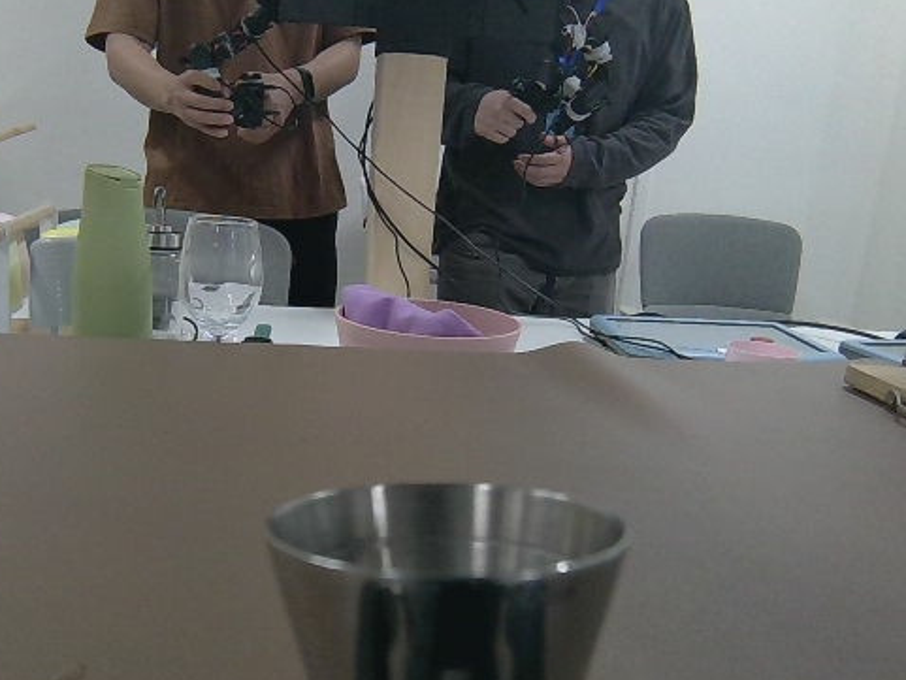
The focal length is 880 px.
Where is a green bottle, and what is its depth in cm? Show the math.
Position in the image: (110, 307)
Opposite edges: (76, 250), (147, 250)
Apparent size = 147 - 76 = 71 px
Actual size: about 6.0 cm
Distance = focal length * actual size / apparent size = 880 * 6.0 / 71 = 74.4 cm
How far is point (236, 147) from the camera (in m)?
1.623
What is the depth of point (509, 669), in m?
0.151
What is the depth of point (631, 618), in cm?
34.1
